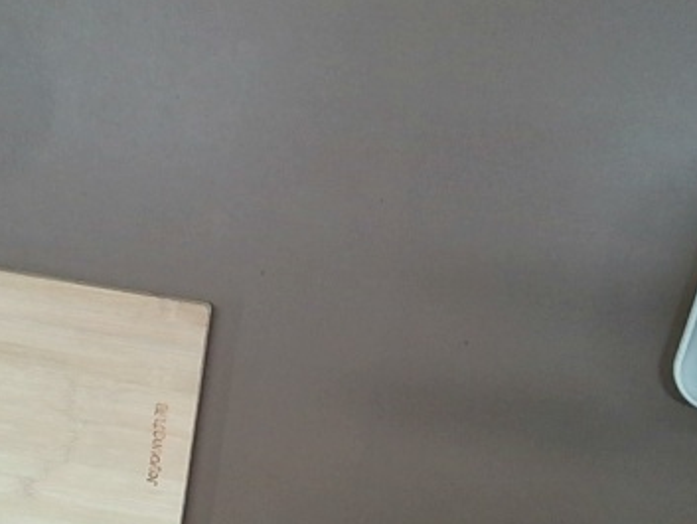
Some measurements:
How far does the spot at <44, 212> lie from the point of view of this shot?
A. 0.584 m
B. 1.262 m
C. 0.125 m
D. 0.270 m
A.
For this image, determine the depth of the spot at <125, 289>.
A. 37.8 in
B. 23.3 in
B.
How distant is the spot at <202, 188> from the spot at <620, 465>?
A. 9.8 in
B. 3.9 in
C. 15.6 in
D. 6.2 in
C.
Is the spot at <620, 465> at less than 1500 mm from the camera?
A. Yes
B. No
A.
